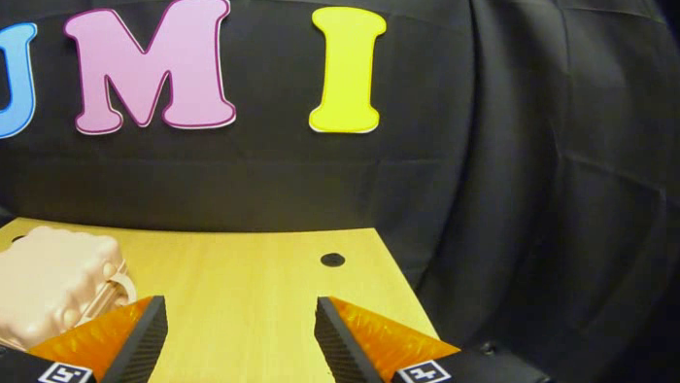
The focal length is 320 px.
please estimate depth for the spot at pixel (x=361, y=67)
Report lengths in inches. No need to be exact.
25
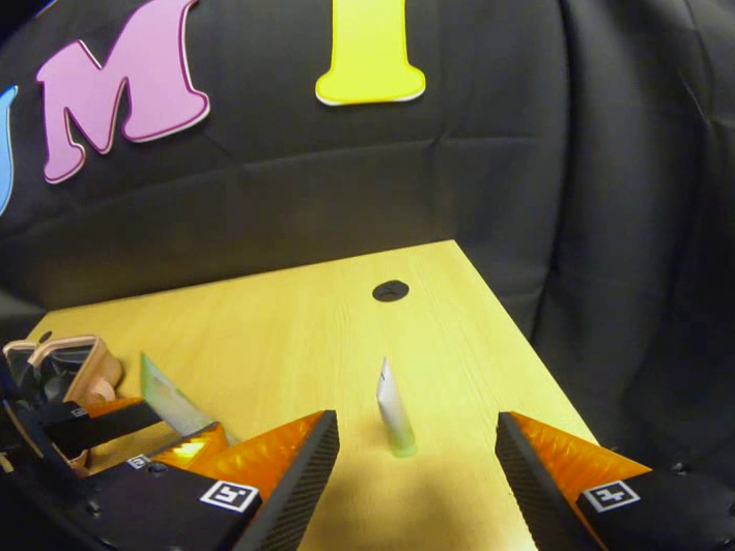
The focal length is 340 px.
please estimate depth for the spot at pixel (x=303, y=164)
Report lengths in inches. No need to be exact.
19
